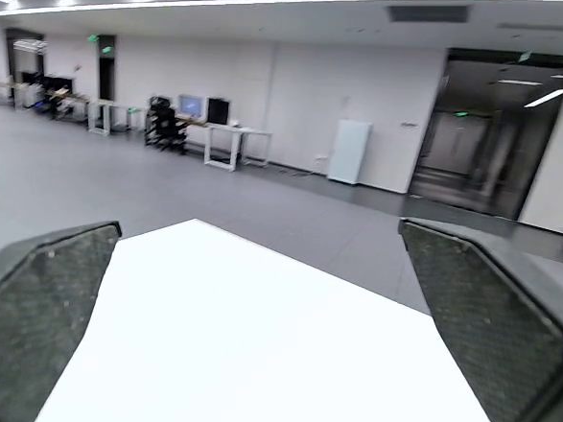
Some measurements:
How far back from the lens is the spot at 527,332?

roughly 5.4 cm

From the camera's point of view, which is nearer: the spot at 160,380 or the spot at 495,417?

the spot at 495,417

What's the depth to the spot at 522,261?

roughly 6.1 cm

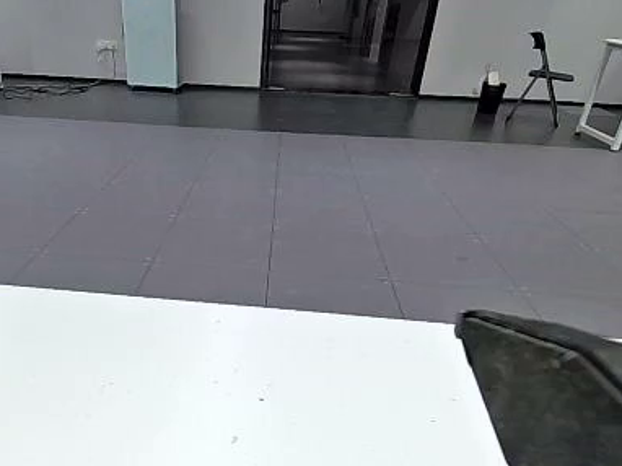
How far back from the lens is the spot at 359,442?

roughly 30.9 cm

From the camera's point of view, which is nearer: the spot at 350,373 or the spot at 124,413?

the spot at 124,413

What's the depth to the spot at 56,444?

roughly 27.4 cm

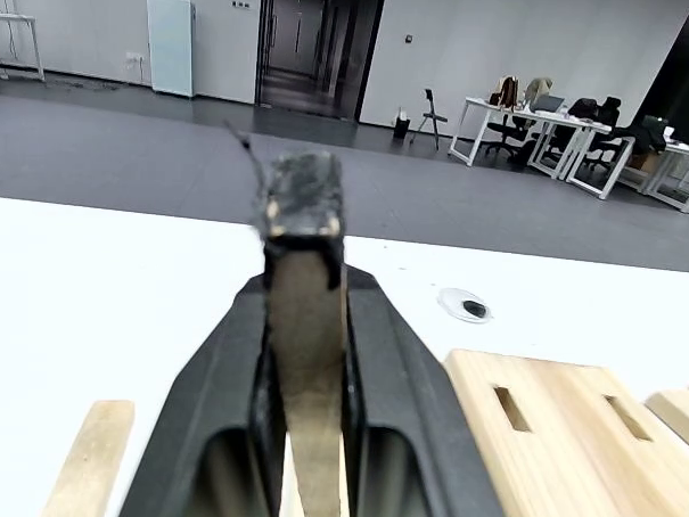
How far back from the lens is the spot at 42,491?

roughly 16.5 cm

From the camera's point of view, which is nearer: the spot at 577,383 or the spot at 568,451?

the spot at 568,451

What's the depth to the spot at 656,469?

roughly 22.6 cm

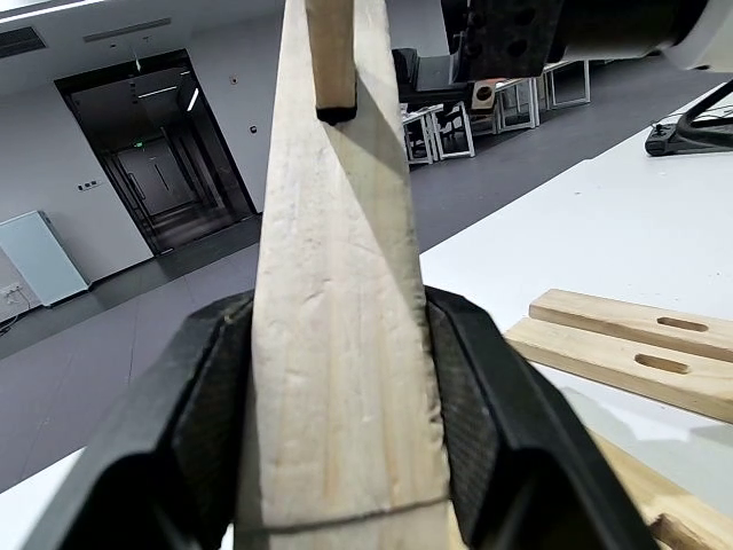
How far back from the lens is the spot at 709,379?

roughly 22.7 cm

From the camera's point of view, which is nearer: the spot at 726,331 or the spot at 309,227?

the spot at 309,227

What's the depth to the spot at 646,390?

roughly 24.7 cm

